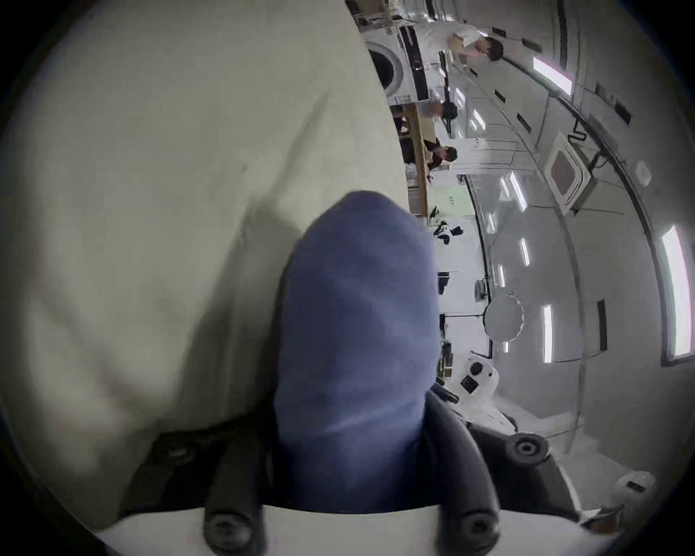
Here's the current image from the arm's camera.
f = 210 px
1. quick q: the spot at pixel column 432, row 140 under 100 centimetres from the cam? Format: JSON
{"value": false}
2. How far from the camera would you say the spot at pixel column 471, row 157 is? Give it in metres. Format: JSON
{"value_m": 5.178}
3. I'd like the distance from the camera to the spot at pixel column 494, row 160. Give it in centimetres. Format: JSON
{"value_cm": 496.8}
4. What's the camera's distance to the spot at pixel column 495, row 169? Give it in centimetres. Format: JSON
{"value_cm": 528.7}
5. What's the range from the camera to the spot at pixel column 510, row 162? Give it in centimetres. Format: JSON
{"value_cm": 480.4}
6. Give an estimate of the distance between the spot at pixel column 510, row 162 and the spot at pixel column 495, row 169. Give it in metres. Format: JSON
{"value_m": 0.648}
